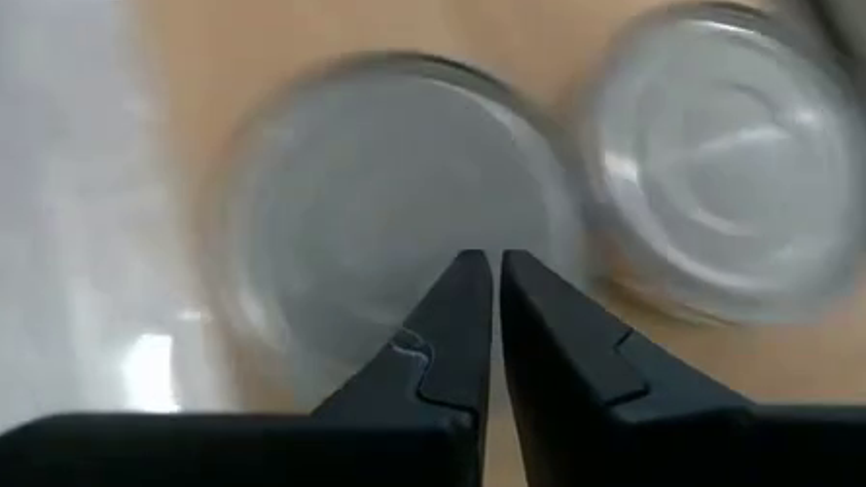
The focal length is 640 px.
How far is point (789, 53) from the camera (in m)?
0.173
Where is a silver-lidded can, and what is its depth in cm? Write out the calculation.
Position in the image: (728, 152)
Edges: (700, 4), (759, 320)
Apparent size = sqrt((759 - 700)^2 + (320 - 4)^2) = 321 px
Real size: about 8.5 cm
Depth = focal length * real size / apparent size = 640 * 8.5 / 321 = 16.9 cm
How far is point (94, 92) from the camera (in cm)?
17.9
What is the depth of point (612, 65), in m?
0.166
